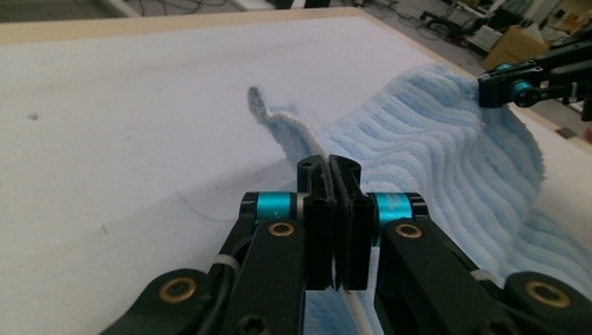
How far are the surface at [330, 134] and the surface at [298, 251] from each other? about 198 millimetres
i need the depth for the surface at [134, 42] about 287 millimetres
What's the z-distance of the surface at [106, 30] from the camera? about 290 millimetres
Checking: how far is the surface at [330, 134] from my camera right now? about 255 millimetres
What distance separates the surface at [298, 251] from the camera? about 64 millimetres
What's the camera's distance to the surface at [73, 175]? about 175 millimetres
